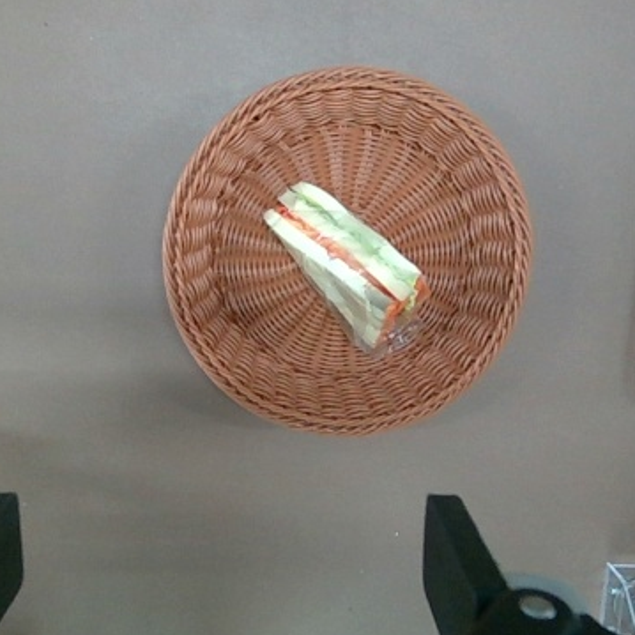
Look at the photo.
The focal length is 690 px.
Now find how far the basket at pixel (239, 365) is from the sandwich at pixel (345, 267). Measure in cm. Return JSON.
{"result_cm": 13.7}
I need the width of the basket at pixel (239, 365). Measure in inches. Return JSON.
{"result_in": 11.5}
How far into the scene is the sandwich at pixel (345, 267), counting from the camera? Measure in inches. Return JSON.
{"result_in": 19.5}
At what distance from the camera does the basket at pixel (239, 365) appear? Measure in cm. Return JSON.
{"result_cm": 57.2}
